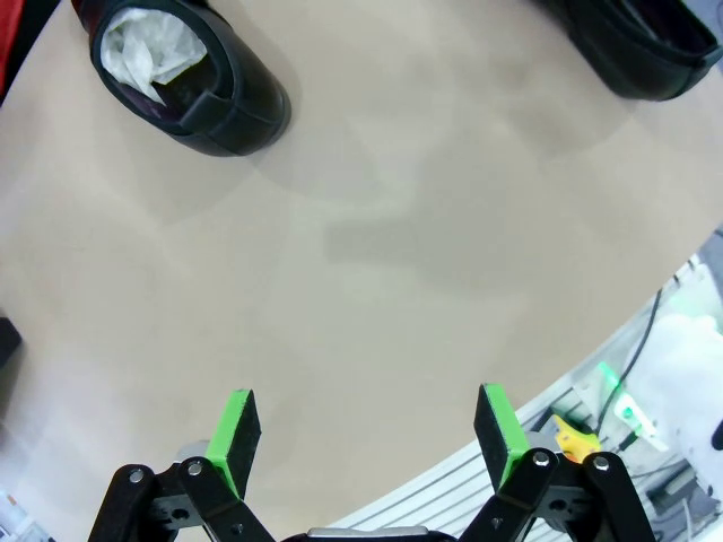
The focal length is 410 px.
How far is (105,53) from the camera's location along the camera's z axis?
189 millimetres

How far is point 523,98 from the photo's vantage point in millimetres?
260

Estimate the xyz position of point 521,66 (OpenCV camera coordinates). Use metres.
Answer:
(0.116, -0.154, 0.253)

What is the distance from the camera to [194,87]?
0.25 metres

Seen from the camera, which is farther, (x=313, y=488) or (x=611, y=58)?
(x=313, y=488)

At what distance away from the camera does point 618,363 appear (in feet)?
1.41

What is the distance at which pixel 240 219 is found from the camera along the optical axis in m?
0.31

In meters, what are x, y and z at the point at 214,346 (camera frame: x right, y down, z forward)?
(-0.130, 0.059, 0.342)

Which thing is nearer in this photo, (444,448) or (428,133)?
(428,133)

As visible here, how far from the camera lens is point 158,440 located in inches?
15.18

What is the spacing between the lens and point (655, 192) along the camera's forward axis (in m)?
0.27

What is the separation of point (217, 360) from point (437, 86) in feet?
0.95

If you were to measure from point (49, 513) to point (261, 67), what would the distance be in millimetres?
802

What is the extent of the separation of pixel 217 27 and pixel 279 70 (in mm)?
75

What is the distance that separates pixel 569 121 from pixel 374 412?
28.5 cm

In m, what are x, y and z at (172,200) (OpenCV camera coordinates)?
(-0.156, -0.065, 0.309)

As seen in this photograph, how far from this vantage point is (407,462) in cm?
35.7

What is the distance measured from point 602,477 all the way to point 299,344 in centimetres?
27.5

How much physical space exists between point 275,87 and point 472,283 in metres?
0.20

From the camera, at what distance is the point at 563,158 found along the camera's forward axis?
10.58 inches

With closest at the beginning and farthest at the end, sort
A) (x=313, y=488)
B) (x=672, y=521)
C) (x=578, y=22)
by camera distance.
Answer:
(x=578, y=22), (x=313, y=488), (x=672, y=521)

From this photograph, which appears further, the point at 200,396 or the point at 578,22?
the point at 200,396

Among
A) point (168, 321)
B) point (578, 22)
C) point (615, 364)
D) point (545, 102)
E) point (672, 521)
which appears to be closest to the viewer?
point (578, 22)
